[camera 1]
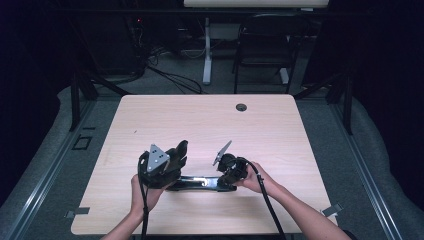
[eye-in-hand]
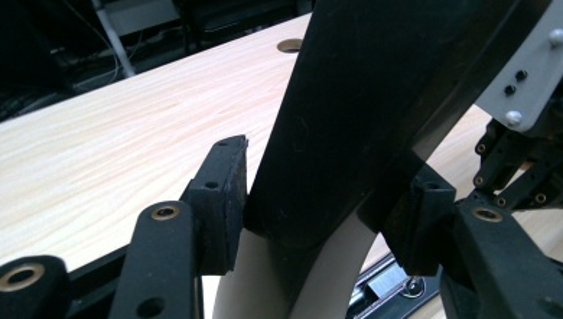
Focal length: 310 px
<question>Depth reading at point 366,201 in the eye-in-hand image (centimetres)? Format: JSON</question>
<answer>{"answer_cm": 7.2}</answer>
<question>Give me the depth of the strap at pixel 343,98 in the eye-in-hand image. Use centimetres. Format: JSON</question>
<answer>{"answer_cm": 6.7}</answer>
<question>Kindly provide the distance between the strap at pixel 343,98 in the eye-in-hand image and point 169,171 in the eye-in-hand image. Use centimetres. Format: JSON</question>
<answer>{"answer_cm": 29.4}</answer>
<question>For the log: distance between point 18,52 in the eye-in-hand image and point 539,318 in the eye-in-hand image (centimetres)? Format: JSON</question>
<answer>{"answer_cm": 184.1}</answer>
